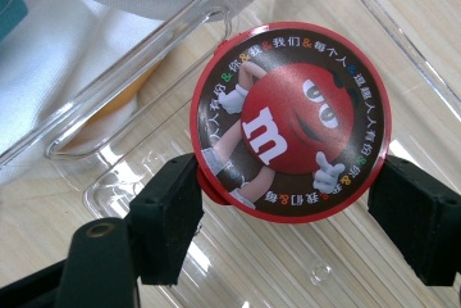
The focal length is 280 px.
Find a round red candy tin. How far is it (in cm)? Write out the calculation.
Location: (291, 112)
Edge pixels: (290, 22), (290, 222)
Apparent size = 222 - 22 = 200 px
Actual size ≈ 5.6 cm
Depth = focal length · actual size / apparent size = 280 · 5.6 / 200 = 7.8 cm
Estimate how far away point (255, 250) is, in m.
0.163
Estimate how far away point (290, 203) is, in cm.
7.8
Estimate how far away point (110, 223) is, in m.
0.066
